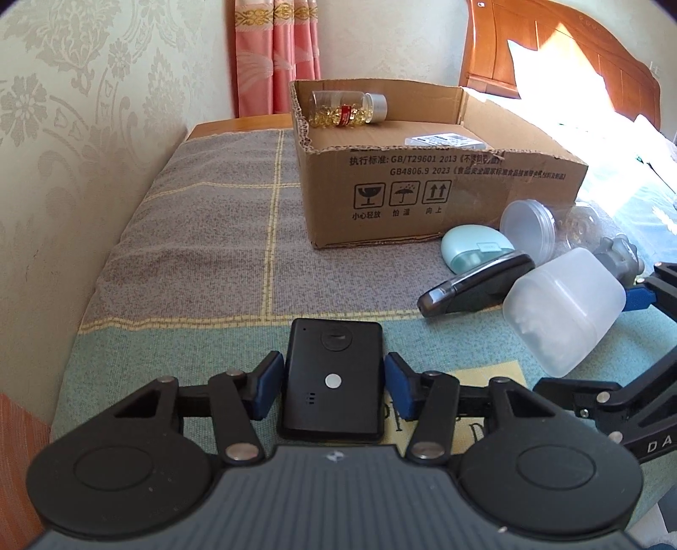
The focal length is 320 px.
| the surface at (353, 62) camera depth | 1135 millimetres |
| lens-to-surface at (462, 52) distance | 1106 millimetres |
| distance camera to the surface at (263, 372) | 116 millimetres |
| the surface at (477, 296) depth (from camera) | 175 millimetres |
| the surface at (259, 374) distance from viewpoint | 113 millimetres |
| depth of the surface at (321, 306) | 192 millimetres |
